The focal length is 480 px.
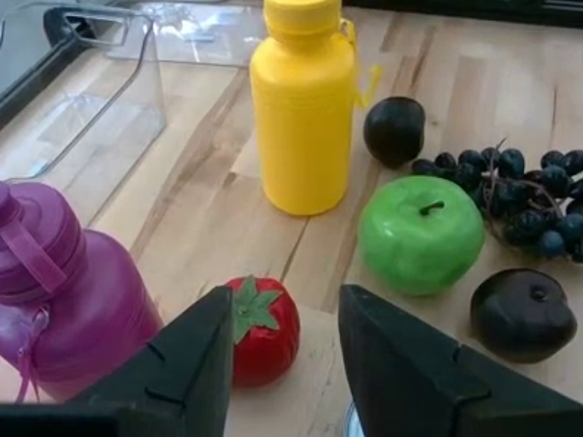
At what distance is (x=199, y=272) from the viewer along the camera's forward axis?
371mm

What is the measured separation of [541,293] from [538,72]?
1.037 feet

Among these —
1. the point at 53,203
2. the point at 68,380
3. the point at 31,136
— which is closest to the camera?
the point at 53,203

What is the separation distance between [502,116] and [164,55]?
0.386 m

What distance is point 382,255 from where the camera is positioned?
0.321 meters

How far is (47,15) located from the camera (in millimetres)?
595

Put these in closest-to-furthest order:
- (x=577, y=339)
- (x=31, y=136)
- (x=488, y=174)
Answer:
(x=577, y=339), (x=488, y=174), (x=31, y=136)

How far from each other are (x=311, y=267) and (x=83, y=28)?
0.461m

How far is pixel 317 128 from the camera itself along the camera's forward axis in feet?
1.085

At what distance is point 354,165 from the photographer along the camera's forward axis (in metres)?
0.443

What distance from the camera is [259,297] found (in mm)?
288

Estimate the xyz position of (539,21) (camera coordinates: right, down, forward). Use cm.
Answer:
(28.6, -22.9, 57.9)

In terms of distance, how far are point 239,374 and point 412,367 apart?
0.223m

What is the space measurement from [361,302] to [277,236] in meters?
0.298

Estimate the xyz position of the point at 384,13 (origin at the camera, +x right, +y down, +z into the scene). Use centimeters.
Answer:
(11.6, -25.8, 61.3)

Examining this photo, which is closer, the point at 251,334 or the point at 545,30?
the point at 251,334

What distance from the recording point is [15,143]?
1.578 feet

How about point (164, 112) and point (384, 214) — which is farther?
point (164, 112)

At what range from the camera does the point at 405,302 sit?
353 mm

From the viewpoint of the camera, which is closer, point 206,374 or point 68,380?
point 206,374

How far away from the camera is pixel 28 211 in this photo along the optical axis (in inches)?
6.62

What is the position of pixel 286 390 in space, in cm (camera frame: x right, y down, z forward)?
(-0.4, 11.2, 31.1)

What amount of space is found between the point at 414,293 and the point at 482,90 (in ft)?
0.915
